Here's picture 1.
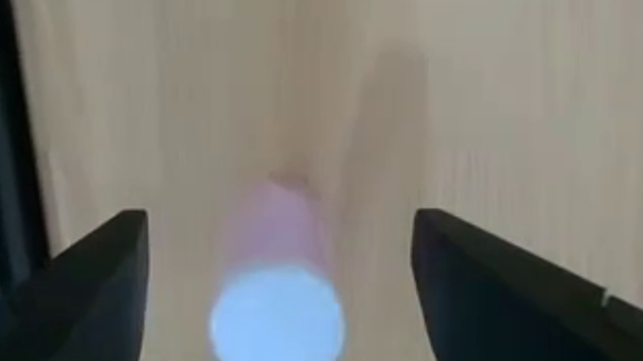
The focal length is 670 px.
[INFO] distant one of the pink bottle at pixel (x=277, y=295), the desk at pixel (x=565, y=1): desk
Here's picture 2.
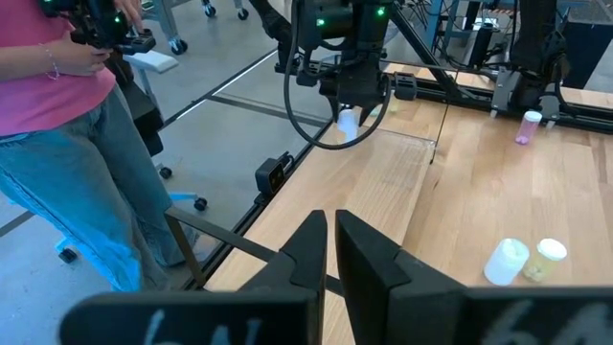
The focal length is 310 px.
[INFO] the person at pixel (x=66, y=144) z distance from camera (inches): 28.4
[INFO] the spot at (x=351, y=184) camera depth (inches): 19.3
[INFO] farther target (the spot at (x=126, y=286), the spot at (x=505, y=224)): spot at (x=126, y=286)
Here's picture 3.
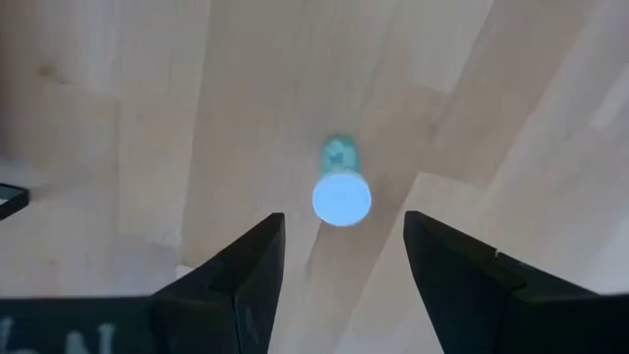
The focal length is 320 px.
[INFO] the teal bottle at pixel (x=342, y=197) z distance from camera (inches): 5.5
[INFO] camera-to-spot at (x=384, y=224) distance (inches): 8.6
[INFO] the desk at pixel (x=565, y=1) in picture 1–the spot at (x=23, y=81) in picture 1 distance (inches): 5.8
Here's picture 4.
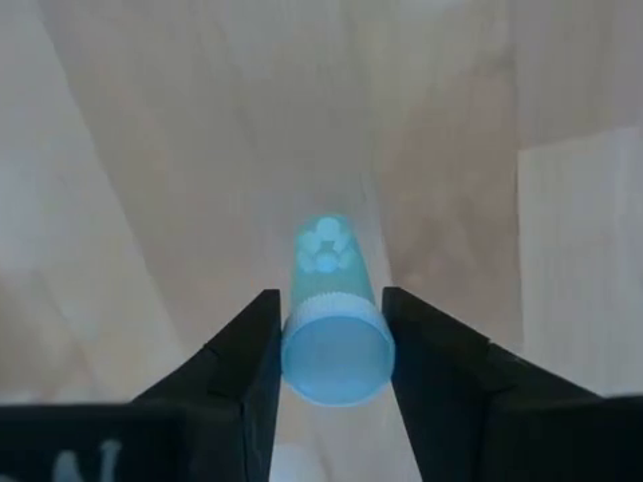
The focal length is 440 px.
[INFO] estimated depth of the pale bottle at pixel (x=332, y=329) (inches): 3.5
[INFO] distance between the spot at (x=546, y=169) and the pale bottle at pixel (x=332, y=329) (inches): 4.1
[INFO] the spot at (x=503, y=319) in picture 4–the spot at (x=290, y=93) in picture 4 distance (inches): 4.7
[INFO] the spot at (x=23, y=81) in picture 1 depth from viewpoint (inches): 7.1
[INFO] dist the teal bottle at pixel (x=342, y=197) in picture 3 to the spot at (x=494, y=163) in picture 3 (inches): 4.6
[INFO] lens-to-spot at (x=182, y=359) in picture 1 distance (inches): 8.2
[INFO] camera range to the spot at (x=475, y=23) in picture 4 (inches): 5.2
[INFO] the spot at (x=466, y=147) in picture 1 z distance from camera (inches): 7.4
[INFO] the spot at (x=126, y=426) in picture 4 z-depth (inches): 1.3
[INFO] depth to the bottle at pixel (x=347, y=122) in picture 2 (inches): 20.9
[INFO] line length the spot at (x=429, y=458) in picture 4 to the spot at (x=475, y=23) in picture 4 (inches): 4.7
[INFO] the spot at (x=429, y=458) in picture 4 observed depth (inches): 3.2
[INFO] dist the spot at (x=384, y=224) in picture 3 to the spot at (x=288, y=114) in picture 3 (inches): 3.9
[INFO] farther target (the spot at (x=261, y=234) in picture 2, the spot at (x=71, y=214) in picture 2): spot at (x=71, y=214) in picture 2
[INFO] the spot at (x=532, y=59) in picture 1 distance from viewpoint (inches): 7.1
